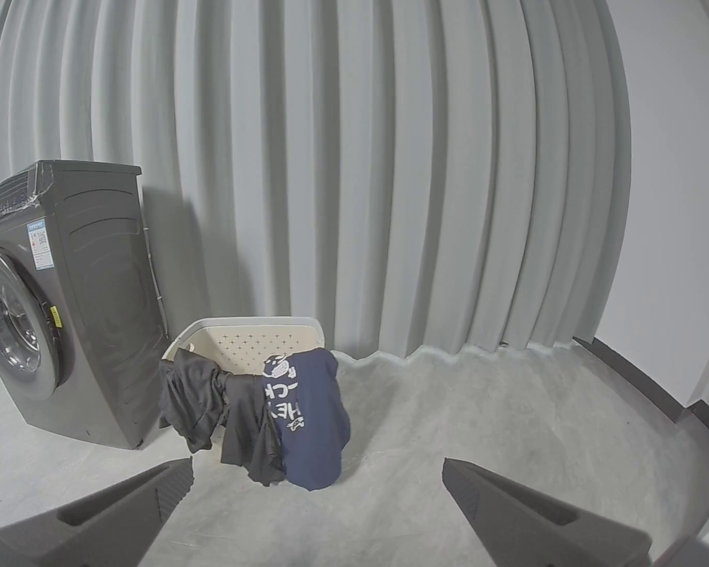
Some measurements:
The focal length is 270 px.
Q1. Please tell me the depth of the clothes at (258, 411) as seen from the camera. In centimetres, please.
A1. about 49.9 cm

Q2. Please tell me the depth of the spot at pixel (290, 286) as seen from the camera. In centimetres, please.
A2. about 106.7 cm

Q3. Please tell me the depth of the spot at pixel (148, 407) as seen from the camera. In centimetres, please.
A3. about 65.5 cm

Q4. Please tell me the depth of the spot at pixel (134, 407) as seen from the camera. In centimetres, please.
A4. about 58.2 cm

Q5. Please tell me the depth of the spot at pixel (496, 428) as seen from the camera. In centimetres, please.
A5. about 79.9 cm

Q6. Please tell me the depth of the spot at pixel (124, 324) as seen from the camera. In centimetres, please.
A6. about 59.7 cm

